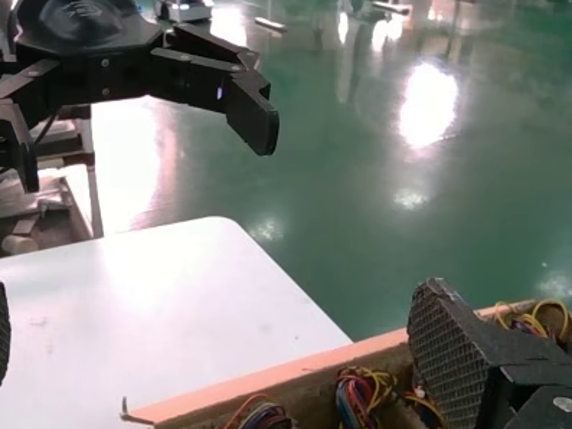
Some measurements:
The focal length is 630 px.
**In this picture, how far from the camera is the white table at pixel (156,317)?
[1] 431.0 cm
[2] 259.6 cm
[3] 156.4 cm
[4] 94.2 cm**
4

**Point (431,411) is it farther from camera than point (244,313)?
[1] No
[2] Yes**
1

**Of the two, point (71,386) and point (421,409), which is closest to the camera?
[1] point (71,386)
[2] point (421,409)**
2

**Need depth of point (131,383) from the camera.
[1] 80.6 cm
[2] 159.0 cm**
1

